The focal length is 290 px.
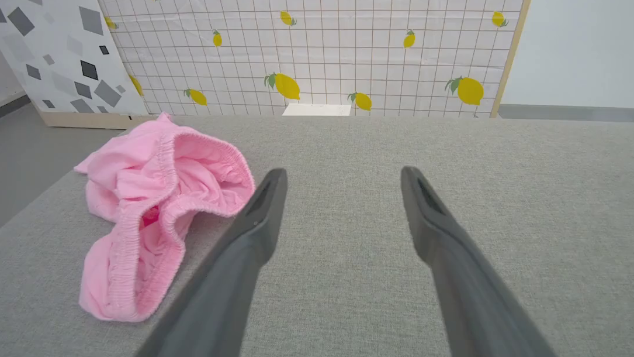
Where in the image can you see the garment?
(159, 207)

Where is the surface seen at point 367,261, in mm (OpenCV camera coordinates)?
(39, 63, 226)

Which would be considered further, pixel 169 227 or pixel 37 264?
pixel 37 264

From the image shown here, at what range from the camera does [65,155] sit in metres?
0.993

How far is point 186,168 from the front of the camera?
10.07 inches

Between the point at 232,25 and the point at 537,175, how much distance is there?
30.96 inches

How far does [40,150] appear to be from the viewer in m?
1.027

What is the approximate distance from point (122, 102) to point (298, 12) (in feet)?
2.281

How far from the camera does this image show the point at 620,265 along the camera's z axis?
0.663 feet

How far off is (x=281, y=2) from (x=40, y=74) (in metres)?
0.900

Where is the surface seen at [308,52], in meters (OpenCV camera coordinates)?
(-0.025, -0.349, 0.785)

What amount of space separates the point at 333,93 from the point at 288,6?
0.860 feet

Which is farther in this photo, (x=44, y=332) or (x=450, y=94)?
(x=450, y=94)

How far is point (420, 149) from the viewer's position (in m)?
0.331

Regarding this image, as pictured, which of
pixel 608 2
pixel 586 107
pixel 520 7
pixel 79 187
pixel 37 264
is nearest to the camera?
pixel 37 264

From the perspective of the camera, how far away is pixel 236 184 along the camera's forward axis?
28.7 centimetres

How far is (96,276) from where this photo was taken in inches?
8.40

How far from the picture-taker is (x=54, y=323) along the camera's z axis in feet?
0.711
